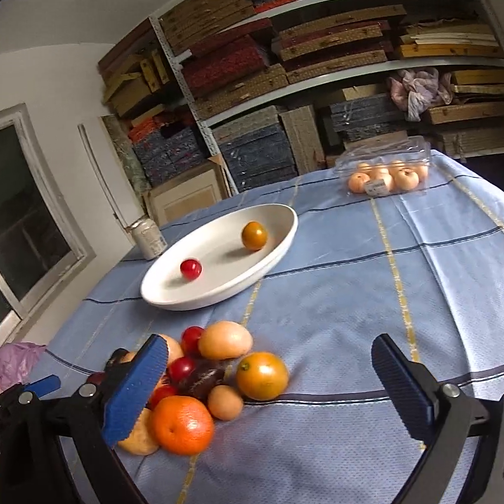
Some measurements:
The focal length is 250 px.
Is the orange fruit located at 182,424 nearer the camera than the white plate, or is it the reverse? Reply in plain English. The orange fruit is the nearer one.
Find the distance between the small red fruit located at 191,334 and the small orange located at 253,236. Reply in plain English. Roughly 173 millimeters.
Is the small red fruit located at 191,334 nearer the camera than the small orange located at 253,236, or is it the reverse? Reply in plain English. The closer one is the small red fruit.
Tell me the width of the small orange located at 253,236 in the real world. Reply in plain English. About 39 millimeters, judging by the image.
